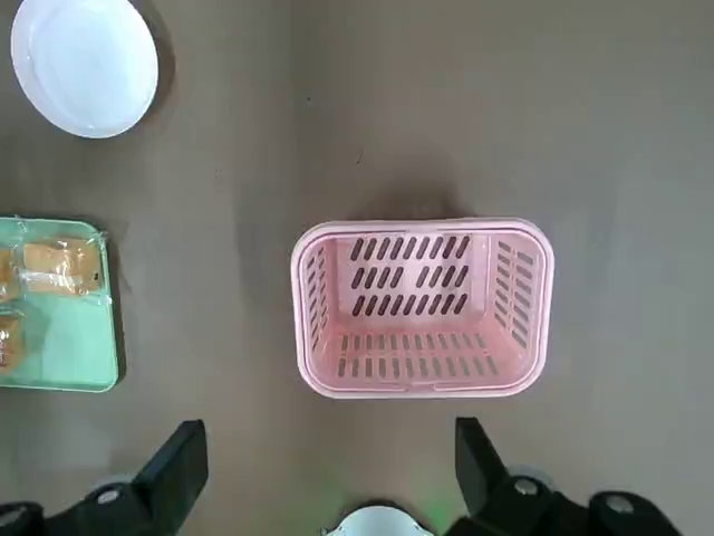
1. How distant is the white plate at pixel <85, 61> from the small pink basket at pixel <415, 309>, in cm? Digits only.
54.4
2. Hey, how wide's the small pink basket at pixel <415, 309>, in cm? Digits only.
27.2
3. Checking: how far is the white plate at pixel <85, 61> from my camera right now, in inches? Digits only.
21.6
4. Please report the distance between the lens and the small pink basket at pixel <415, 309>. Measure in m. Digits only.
0.620
